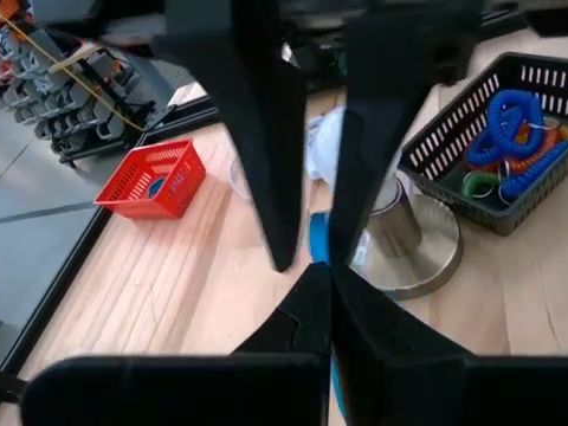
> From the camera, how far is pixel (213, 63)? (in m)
0.106 metres
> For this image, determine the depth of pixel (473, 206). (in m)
0.278 metres
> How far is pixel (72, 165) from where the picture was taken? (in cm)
343.5 centimetres
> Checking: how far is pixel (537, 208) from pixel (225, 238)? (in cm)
32.3 centimetres
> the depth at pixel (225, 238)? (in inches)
18.4 inches
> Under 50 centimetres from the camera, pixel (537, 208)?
yes
